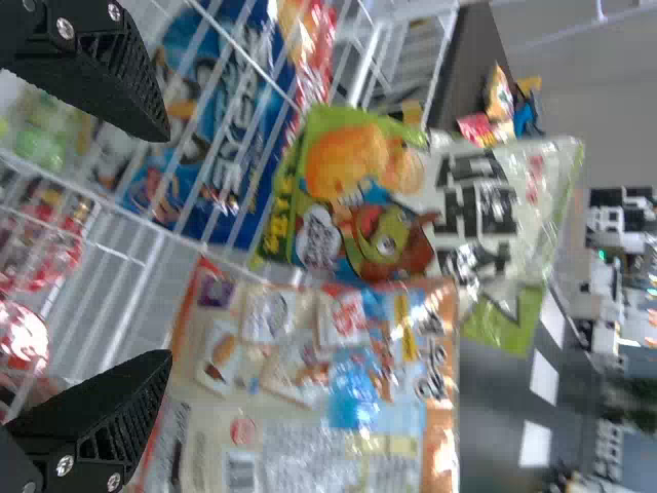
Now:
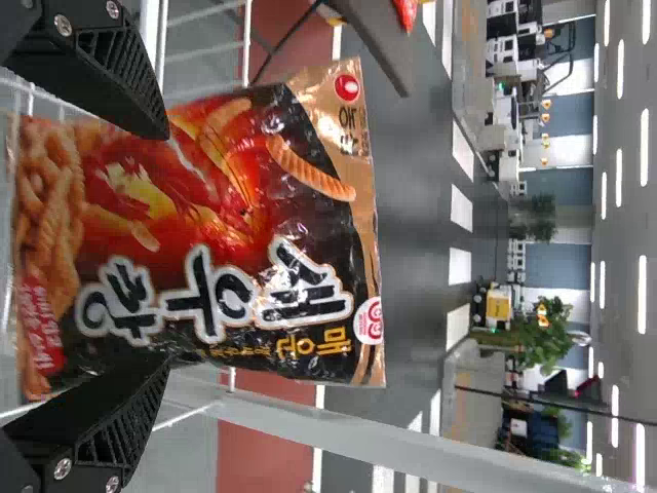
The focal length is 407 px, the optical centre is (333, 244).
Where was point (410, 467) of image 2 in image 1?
out of view
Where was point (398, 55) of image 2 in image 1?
hidden
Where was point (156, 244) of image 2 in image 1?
out of view
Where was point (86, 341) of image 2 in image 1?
out of view
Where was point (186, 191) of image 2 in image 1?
out of view
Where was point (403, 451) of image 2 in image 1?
out of view
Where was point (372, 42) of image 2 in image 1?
hidden
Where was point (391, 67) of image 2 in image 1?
hidden
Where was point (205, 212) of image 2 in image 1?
out of view
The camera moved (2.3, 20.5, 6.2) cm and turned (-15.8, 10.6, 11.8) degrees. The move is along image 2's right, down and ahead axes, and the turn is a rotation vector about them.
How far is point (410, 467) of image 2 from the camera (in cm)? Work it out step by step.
Match in image 1: out of view, so can't triangulate
Estimated depth ≈ 19.5 cm
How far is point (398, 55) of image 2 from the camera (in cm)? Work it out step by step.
Match in image 1: hidden, so can't triangulate
Estimated depth ≈ 136.7 cm
